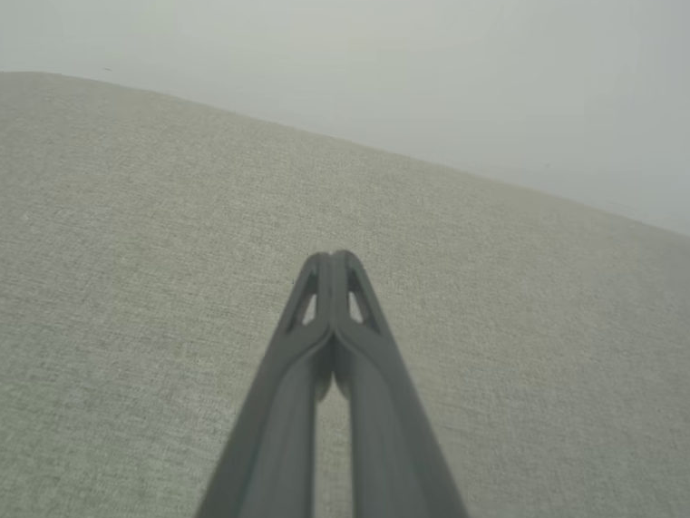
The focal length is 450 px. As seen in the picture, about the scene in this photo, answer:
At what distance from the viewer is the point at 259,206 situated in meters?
0.321

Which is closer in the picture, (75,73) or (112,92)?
(112,92)

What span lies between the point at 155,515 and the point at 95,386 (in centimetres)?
6.2

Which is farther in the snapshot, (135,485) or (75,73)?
(75,73)

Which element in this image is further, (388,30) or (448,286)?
(388,30)

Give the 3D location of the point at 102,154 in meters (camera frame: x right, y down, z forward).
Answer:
(-0.180, -0.078, 0.327)

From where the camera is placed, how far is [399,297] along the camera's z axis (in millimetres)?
279

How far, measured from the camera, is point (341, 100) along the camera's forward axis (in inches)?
25.36

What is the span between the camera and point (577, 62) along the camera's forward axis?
578 mm

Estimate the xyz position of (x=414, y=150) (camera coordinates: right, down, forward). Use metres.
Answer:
(0.110, -0.170, 0.679)

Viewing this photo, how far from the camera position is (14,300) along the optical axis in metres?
0.216

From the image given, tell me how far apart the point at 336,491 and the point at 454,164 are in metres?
0.581

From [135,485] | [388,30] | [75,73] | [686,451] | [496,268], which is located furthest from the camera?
[75,73]

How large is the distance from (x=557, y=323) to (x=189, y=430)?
0.767ft

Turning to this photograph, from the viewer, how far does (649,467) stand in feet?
0.759

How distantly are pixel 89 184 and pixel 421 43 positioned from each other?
0.469 meters

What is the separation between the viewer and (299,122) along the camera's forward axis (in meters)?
0.671

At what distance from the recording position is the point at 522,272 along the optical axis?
13.10 inches

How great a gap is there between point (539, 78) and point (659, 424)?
0.496 meters

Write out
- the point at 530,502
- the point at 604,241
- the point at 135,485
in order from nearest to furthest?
1. the point at 135,485
2. the point at 530,502
3. the point at 604,241

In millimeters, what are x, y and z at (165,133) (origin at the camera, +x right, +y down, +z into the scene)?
(-154, -109, 379)

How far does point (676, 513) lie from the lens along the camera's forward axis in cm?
21.6

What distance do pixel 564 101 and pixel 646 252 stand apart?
296mm
